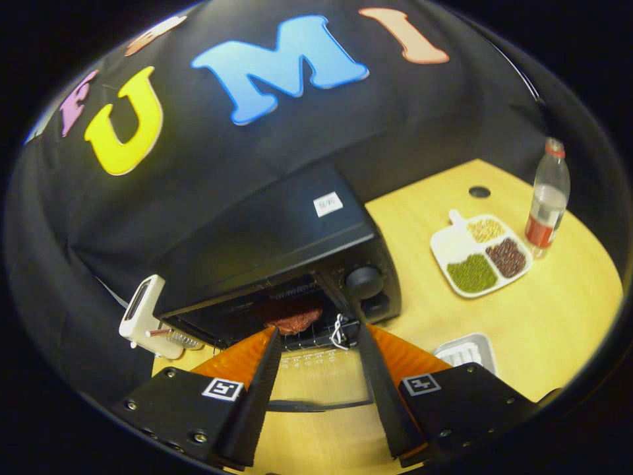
Which lies at the greater depth: the white ribbed dish seen at [468, 351] or the spot at [345, 173]? Answer: spot at [345, 173]
What's the distance from my viewpoint to the spot at [266, 93]? Measure in centimeters. Answer: 34.7
Checking: how far is the boxy black electric oven seen at [280, 257] from my camera right now? Measure in centimeters. Answer: 21.1
Please compare the spot at [220, 274] and the spot at [337, 289] and say which is nearer to the camera. Answer: spot at [337, 289]
